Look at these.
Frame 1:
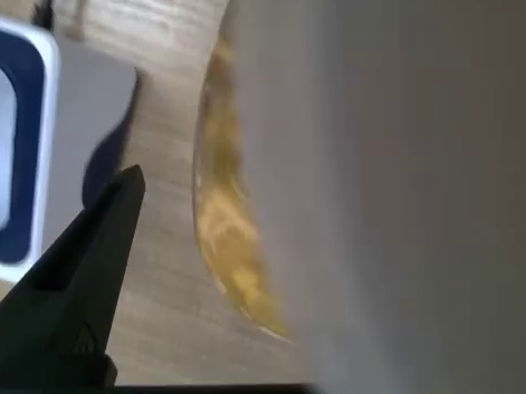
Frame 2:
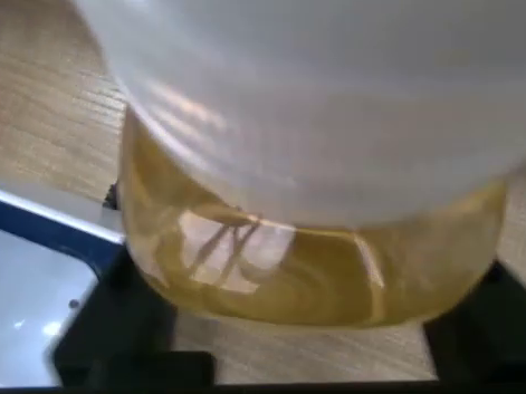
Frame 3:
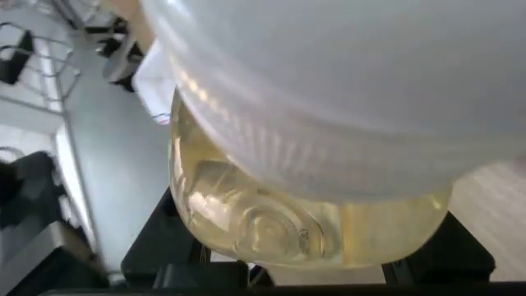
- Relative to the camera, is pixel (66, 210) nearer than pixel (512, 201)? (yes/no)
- no
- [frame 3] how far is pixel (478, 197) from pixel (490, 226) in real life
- 26 millimeters
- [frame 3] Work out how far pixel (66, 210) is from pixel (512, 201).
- 755 millimeters
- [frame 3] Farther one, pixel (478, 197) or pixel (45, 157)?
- pixel (45, 157)
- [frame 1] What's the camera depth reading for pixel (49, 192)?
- 141 millimeters
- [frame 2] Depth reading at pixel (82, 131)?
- 206 millimeters
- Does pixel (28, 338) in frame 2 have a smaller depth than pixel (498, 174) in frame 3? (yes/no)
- yes
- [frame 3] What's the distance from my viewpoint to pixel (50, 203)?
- 593 millimeters
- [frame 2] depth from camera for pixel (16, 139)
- 208 millimeters
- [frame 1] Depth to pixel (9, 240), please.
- 138 millimeters
